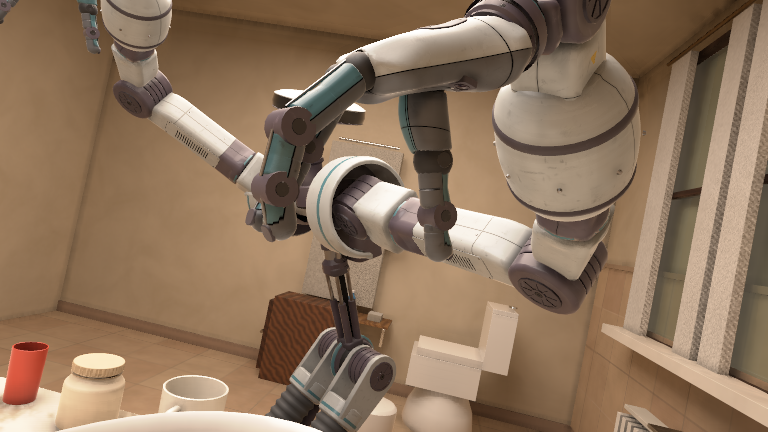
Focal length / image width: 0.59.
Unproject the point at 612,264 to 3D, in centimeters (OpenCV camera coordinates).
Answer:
(154.6, 32.8, 313.3)

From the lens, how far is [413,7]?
306.1cm

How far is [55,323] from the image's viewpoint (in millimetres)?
3595

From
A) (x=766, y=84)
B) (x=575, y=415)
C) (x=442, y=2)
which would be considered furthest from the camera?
(x=575, y=415)

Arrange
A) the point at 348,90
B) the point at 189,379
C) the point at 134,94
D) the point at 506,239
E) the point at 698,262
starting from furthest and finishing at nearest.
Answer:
the point at 698,262, the point at 134,94, the point at 506,239, the point at 189,379, the point at 348,90

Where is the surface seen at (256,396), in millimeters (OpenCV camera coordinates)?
(-826, 1169, 2998)

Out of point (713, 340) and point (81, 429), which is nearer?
point (81, 429)

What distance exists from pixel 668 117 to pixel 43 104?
417.7 cm

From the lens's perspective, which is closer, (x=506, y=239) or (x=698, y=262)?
(x=506, y=239)

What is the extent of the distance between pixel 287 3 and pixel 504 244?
3210 mm

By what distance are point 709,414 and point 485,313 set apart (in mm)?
1536

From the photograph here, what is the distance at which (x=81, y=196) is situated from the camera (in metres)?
3.94

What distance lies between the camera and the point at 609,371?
287.7 cm

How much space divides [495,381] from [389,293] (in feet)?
3.36

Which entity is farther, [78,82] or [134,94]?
[78,82]

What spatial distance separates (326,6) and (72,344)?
298.1 cm

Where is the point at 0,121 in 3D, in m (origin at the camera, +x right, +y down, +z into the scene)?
(-2.586, -0.637, 3.122)

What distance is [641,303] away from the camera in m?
2.43

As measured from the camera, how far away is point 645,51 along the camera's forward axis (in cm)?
302.2

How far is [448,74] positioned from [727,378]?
6.306ft

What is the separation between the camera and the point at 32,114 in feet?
10.97

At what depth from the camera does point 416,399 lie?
301.8 cm

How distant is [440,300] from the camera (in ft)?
11.62
